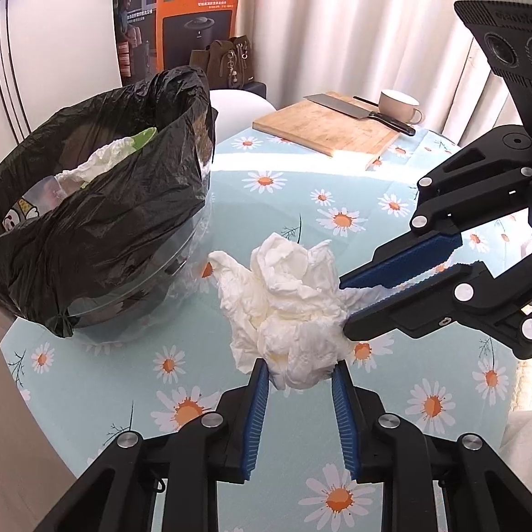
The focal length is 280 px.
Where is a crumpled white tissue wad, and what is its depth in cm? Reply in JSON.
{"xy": [290, 298], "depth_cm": 11.6}
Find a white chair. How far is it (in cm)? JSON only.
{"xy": [239, 102], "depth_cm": 50.4}
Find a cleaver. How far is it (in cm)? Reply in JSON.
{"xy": [344, 107], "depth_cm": 57.5}
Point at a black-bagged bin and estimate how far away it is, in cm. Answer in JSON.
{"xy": [84, 220], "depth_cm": 11.0}
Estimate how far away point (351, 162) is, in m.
0.452
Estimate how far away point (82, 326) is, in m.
0.178
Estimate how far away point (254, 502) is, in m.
0.192
